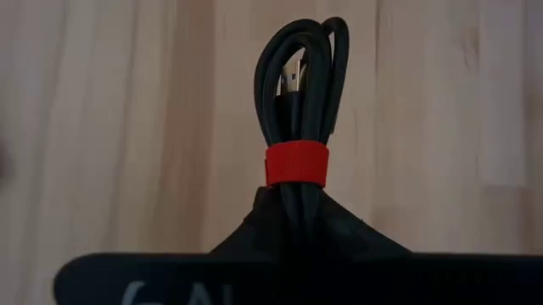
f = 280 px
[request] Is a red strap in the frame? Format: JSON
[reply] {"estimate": true}
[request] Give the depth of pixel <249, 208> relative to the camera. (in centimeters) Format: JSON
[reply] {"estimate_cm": 16.8}
